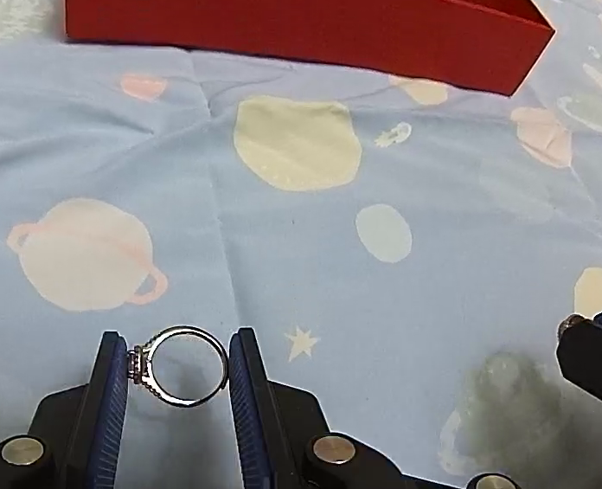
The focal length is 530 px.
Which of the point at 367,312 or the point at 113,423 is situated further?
the point at 367,312

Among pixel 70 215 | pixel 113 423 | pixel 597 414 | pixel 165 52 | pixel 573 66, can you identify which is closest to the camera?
pixel 113 423

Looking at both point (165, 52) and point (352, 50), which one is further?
point (352, 50)

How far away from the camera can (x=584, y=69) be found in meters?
0.344

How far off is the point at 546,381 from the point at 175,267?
0.473 feet

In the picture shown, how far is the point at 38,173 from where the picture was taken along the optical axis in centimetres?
16.6

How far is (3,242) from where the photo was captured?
0.488ft

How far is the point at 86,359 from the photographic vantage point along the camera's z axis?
140mm

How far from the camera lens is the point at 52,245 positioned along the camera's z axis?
0.154 meters

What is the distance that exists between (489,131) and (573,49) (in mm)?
180

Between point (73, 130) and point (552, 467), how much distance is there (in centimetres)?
21.5

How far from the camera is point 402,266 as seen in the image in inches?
7.63

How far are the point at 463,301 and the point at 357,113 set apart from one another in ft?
0.298

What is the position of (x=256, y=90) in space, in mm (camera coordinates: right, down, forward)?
(-17, -63, 215)

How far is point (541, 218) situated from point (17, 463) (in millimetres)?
232

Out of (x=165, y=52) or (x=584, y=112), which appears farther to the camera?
(x=584, y=112)

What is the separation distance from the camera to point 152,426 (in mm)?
137

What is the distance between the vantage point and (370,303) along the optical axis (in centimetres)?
18.1

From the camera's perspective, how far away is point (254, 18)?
21.4cm

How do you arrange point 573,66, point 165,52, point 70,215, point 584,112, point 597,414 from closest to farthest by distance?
point 70,215 → point 597,414 → point 165,52 → point 584,112 → point 573,66

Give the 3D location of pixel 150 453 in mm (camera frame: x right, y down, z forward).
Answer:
(-38, 57, 133)

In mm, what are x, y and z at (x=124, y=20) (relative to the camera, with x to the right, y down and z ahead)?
(-71, -95, 203)

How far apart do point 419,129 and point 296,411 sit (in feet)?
0.573
